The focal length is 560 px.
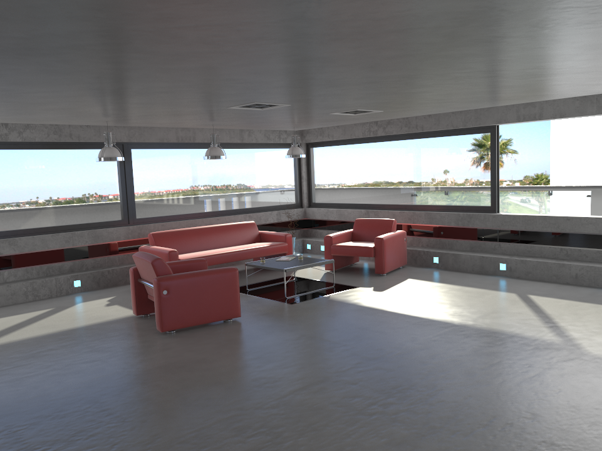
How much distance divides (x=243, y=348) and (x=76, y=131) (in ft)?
17.9

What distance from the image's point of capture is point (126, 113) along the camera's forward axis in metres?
7.10

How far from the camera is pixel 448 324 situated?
6331 mm

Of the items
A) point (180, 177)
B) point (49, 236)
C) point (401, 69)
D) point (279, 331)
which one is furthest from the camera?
point (180, 177)

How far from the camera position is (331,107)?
7.30 m

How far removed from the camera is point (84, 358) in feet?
18.8

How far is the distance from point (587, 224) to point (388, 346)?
4447 mm

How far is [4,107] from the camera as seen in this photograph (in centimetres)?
611

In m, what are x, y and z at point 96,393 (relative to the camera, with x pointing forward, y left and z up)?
(4.77, 1.75, -1.44)

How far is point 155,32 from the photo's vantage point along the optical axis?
317 cm

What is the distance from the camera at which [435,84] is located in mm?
5597

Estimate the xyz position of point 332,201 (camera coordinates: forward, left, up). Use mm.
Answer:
(12421, -715, 532)

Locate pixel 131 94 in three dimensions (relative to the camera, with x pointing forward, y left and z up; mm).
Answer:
(5517, 1668, 1291)

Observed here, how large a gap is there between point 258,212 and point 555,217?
5933 mm

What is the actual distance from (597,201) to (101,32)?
9821 mm

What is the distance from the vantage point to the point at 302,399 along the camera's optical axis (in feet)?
14.6

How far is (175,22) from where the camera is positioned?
2.98 metres

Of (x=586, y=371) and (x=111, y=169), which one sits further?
(x=111, y=169)

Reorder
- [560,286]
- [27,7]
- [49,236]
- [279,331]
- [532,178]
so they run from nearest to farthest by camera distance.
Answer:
[27,7] → [279,331] → [560,286] → [49,236] → [532,178]

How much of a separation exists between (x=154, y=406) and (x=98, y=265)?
5742 millimetres

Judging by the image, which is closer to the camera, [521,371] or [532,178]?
[521,371]

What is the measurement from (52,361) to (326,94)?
13.0ft

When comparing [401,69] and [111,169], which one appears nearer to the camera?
[401,69]
